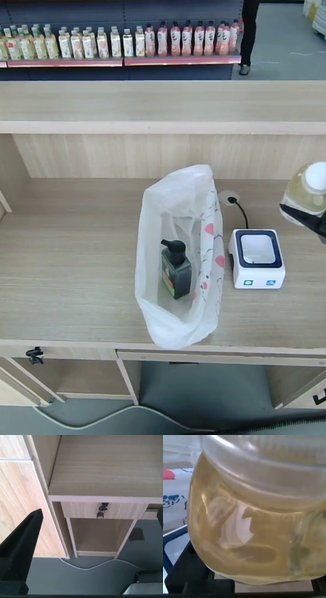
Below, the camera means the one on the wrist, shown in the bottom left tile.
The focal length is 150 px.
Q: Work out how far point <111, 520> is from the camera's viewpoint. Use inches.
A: About 43.3 inches.
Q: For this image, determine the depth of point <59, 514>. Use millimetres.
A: About 625 millimetres.
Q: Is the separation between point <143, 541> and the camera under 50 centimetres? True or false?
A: False.
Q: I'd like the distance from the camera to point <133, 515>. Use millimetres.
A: About 547 millimetres.
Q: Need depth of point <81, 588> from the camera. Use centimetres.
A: About 96.5 centimetres.
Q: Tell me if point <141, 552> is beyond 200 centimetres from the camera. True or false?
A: False.
